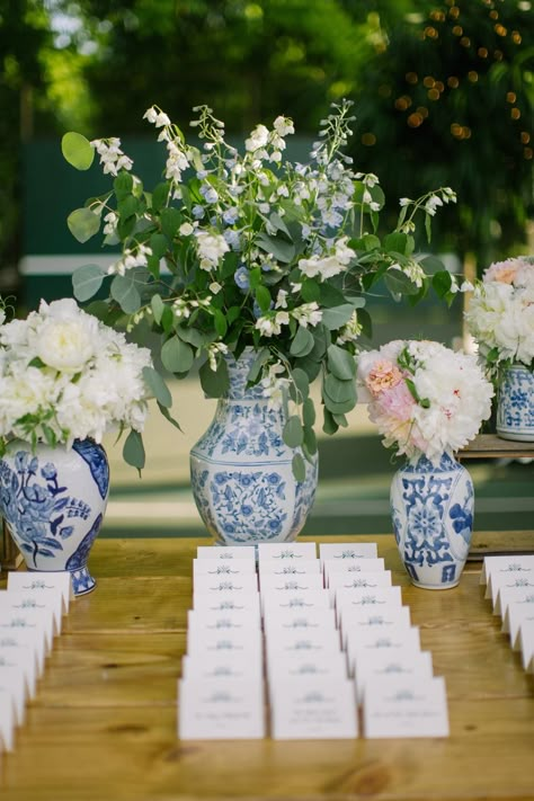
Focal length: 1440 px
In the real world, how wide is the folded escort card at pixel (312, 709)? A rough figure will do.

Measured across, the folded escort card at pixel (312, 709) comes to 0.1m.

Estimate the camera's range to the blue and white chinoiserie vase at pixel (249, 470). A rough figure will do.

The blue and white chinoiserie vase at pixel (249, 470) appears at a camera distance of 2.0m.

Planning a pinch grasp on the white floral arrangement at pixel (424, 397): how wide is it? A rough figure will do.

The real width of the white floral arrangement at pixel (424, 397) is roughly 0.2m.

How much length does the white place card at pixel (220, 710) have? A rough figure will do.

The object referred to as the white place card at pixel (220, 710) is roughly 0.1m long.

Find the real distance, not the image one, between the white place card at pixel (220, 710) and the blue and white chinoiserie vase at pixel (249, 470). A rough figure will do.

The actual distance between the white place card at pixel (220, 710) and the blue and white chinoiserie vase at pixel (249, 470) is close to 0.5m.

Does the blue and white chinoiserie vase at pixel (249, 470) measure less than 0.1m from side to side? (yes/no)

No.

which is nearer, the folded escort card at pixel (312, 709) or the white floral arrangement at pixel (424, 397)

Of the white floral arrangement at pixel (424, 397) and the folded escort card at pixel (312, 709), the one nearer the lens is the folded escort card.

